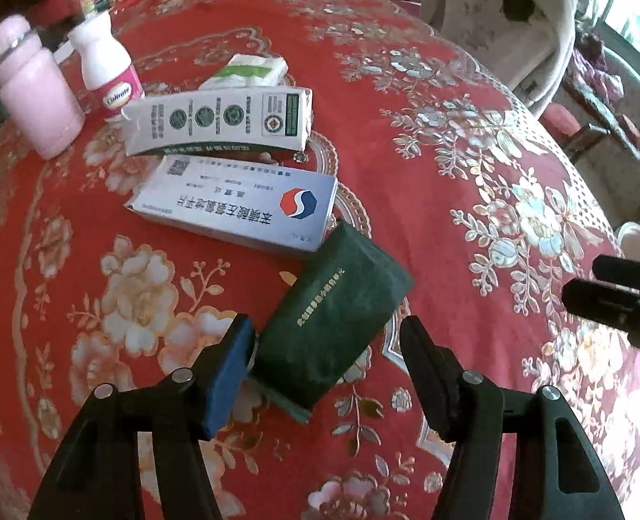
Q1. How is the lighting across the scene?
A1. Bright light falls on the right side of the table, while the left side is more evenly lit.

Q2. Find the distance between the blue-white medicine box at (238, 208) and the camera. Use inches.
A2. ~5.4 in

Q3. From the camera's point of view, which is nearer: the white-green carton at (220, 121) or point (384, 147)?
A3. the white-green carton at (220, 121)

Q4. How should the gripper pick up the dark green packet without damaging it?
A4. Grip it gently across its narrow width

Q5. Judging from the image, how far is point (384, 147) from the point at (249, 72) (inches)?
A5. ~4.8 in

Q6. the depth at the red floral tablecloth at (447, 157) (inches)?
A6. ~7.2 in

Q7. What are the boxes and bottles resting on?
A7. A red floral tablecloth

